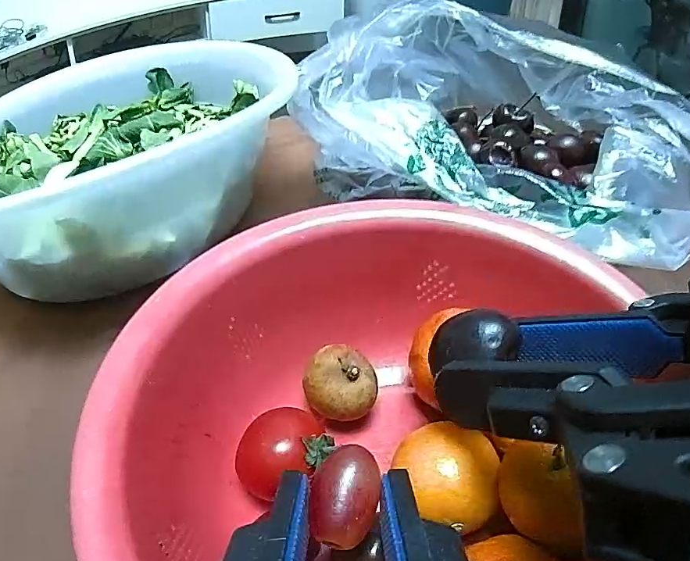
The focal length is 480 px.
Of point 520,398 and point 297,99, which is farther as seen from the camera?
point 297,99

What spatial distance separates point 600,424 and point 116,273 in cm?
22.6

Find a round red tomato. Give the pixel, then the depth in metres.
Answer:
[277, 453], 0.151 metres

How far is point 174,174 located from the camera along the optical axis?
204 millimetres

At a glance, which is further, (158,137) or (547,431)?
(158,137)

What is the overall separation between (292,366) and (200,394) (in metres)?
0.044

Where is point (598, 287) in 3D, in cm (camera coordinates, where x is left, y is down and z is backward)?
(-10.0, 0.0, -17.4)

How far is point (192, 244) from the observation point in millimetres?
251

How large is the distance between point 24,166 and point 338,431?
261 mm

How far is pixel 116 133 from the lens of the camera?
0.268 metres

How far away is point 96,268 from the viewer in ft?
0.723

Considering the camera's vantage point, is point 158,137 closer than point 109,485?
No

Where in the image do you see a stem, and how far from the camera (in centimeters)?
[353,372], 17.9 centimeters

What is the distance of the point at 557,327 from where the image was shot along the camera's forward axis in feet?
0.473

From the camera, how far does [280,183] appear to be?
33.9cm

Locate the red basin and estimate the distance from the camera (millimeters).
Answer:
(171, 363), 150 millimeters

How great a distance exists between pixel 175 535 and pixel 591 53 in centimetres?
36.8

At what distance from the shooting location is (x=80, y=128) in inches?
11.02

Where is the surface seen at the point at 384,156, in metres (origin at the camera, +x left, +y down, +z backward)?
(-0.020, -0.064, -0.243)

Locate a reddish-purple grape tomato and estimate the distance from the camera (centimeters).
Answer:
(345, 498), 11.6 centimeters
